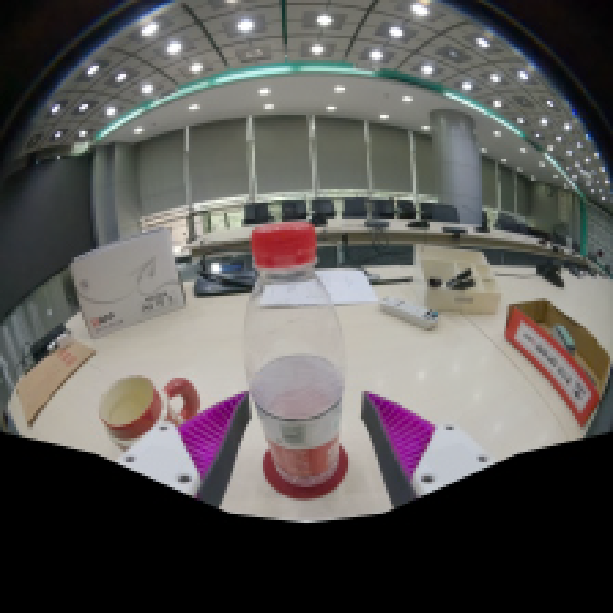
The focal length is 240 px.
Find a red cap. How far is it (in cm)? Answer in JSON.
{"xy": [285, 244], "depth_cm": 10.5}
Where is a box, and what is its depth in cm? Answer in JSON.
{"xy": [119, 283], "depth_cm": 45.1}
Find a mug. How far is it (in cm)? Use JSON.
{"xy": [132, 406], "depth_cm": 16.5}
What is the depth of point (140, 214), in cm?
399.0
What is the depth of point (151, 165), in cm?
365.3
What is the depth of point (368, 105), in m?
3.32
